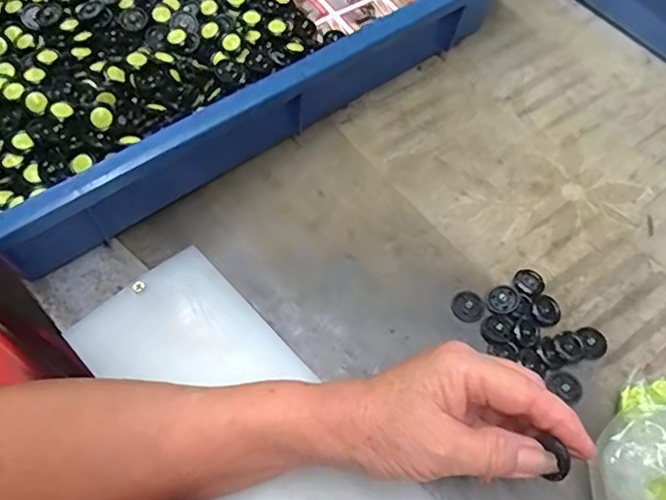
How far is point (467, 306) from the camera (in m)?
0.363
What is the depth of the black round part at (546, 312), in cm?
36.4
